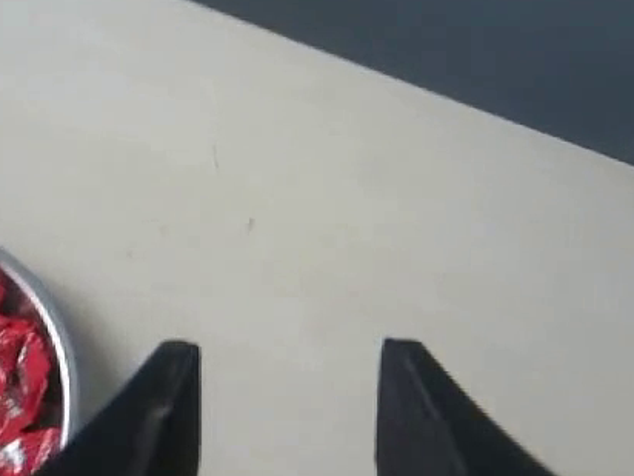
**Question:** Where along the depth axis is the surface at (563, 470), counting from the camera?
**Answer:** 48.8 cm

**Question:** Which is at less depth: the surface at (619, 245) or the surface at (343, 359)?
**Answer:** the surface at (343, 359)

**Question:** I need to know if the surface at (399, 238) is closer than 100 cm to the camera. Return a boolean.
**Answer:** true

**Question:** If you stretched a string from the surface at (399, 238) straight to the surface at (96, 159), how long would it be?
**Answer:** 21.7 cm

